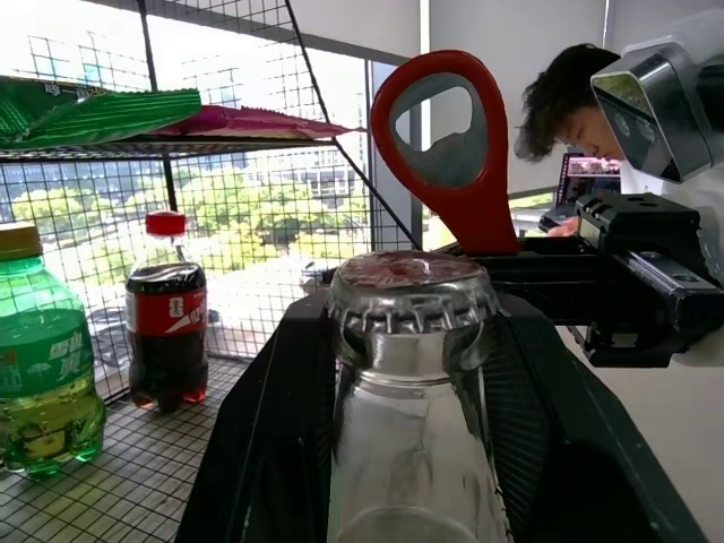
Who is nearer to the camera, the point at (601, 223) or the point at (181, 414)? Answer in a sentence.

Of the point at (601, 223) and the point at (181, 414), the lower depth value goes to the point at (601, 223).

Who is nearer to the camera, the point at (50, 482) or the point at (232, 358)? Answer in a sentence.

Of the point at (50, 482) and the point at (232, 358), the lower depth value goes to the point at (50, 482).

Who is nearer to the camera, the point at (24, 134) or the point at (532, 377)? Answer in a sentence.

Of the point at (24, 134) and the point at (532, 377), the lower depth value goes to the point at (532, 377).

